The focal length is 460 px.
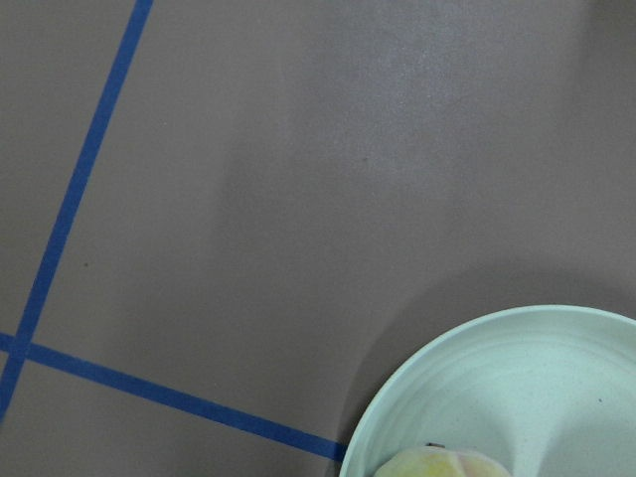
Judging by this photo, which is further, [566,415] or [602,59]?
[602,59]

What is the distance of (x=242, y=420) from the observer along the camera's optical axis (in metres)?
0.260

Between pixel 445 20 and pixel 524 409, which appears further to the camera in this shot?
pixel 445 20

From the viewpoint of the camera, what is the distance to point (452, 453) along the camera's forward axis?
0.231 m

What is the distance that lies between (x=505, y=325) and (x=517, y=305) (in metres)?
0.029

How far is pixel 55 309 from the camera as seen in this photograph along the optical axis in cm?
26.6

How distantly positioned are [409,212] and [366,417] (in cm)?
11.6

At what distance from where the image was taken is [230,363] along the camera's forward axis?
10.35 inches

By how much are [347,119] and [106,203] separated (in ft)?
0.492

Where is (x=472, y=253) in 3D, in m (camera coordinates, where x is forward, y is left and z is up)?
(0.266, -0.090, -0.010)

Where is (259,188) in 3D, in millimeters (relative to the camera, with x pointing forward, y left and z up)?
(270, 34, 29)

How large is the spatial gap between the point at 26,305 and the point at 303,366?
0.165m

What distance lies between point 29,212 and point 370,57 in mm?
222

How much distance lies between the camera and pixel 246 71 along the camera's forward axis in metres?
0.274

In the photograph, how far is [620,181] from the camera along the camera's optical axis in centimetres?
26.8

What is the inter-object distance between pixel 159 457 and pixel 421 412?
0.490 ft

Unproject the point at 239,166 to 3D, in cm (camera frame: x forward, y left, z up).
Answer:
(27.1, 4.6, 4.2)

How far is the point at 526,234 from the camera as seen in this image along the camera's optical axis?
0.267m

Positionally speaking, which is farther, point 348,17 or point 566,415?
point 348,17

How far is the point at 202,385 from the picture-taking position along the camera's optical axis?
26.2 centimetres

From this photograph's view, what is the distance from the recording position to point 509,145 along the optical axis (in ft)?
0.887
